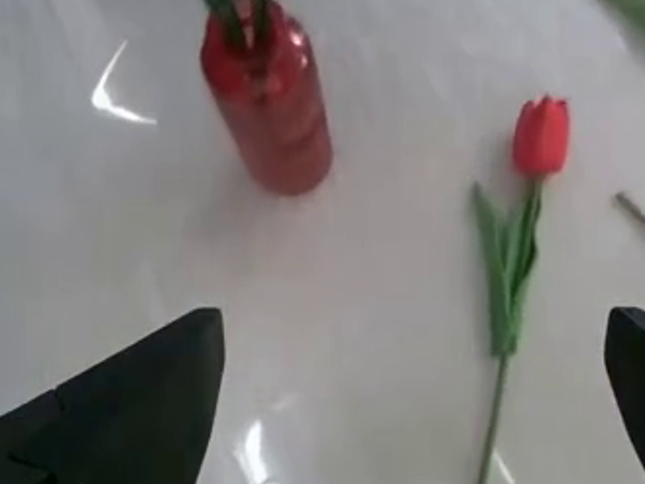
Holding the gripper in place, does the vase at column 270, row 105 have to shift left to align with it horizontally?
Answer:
No
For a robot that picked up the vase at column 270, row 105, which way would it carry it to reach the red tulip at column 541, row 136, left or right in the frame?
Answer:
Right
